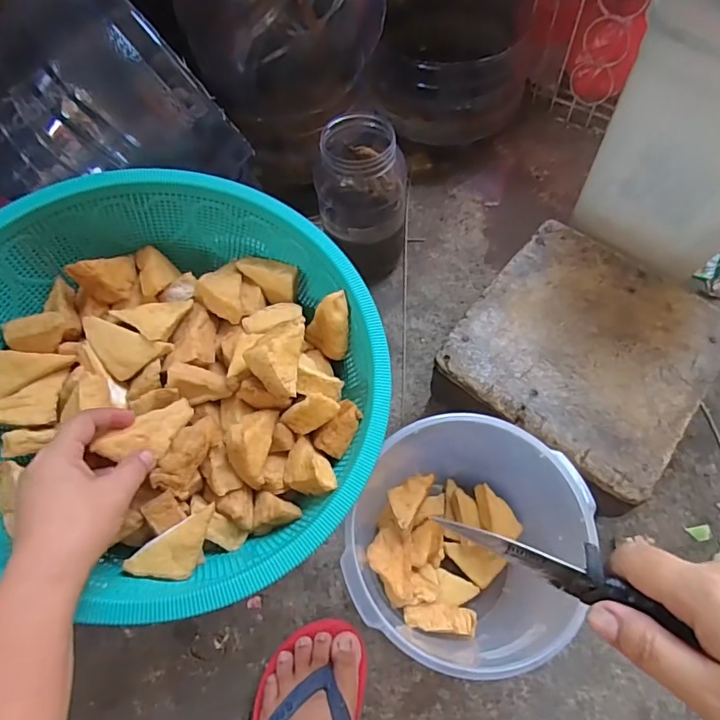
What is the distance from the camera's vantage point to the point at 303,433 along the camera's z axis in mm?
450

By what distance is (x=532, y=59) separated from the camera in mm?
812

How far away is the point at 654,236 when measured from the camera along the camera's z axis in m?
0.628

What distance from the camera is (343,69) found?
0.662 m

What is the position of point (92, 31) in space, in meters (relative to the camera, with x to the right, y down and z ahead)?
(-0.229, -0.281, 0.443)

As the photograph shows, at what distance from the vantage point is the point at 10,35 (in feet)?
1.471

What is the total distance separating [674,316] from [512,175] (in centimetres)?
37.8

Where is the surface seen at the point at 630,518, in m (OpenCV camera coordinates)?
(0.313, 0.183, 0.597)

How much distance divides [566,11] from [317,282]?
1.938 ft

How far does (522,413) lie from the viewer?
0.522m

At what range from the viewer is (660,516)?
0.599 metres

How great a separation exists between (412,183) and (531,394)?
1.479ft

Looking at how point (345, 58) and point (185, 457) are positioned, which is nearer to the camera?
point (185, 457)

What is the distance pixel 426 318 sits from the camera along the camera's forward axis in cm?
72.0

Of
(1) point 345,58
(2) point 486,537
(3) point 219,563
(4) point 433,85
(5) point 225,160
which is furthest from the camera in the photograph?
(4) point 433,85

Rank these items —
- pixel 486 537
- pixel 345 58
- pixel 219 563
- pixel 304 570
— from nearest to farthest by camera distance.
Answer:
pixel 486 537
pixel 219 563
pixel 304 570
pixel 345 58

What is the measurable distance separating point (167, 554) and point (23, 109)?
40.2 cm

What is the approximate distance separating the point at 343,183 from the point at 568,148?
43.8 cm

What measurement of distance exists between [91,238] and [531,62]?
712mm

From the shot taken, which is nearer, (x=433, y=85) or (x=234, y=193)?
(x=234, y=193)

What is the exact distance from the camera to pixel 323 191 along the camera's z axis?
0.673m

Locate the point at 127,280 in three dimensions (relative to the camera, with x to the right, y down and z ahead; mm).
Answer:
(-222, -76, 493)

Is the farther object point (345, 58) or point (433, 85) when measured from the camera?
point (433, 85)
